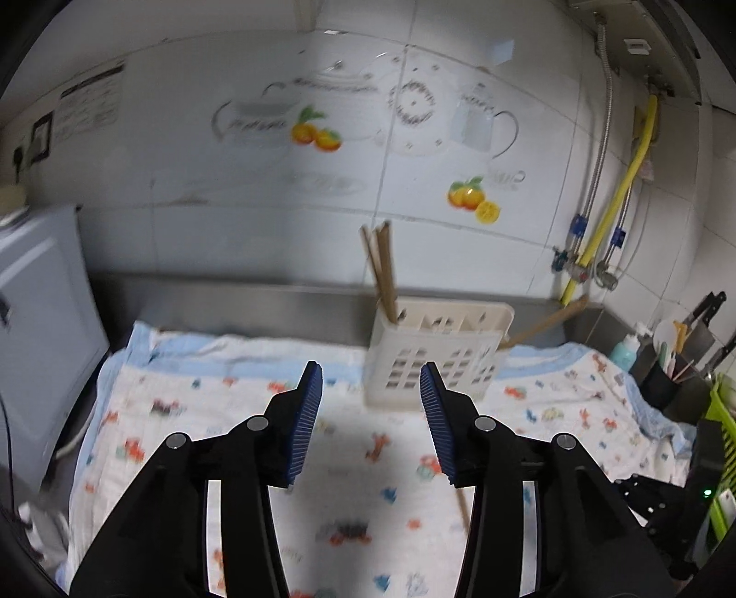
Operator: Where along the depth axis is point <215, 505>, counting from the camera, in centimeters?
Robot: 19.8 cm
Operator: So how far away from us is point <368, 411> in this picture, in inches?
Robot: 14.1 in
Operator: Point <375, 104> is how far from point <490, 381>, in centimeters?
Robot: 41.5 cm
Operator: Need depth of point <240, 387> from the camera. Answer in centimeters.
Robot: 34.5 cm
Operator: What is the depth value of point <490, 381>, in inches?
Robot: 15.0 in
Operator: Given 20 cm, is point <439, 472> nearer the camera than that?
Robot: No
